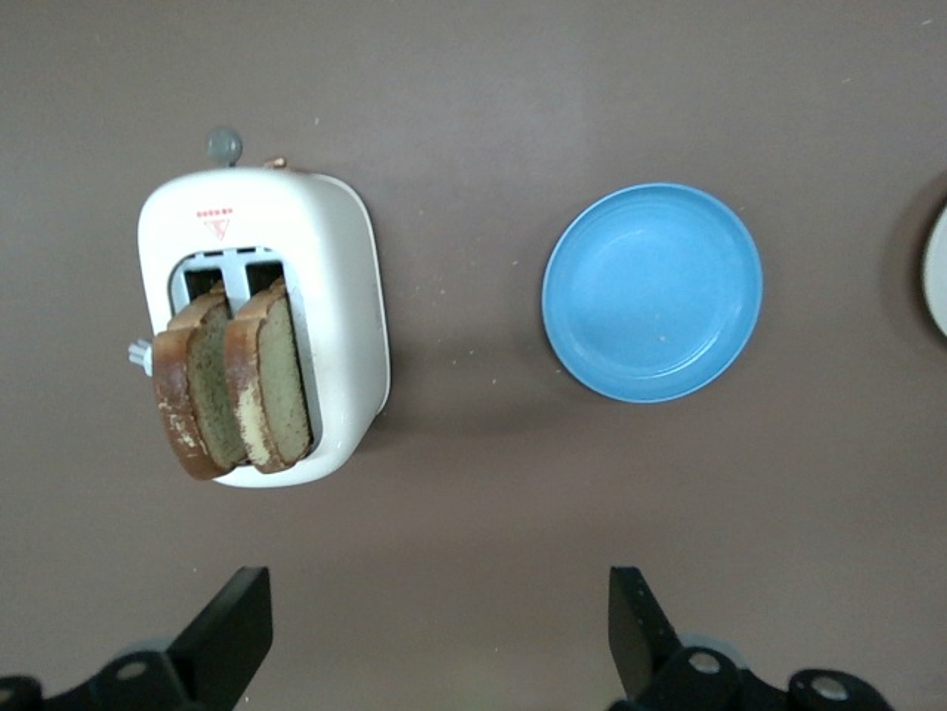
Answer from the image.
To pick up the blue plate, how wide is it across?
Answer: The blue plate is approximately 7.9 inches in width.
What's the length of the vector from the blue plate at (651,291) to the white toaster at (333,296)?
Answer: The blue plate and the white toaster are 11.7 inches apart.
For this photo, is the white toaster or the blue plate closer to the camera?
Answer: The nearer to the camera, of the white toaster and the blue plate, is the white toaster.
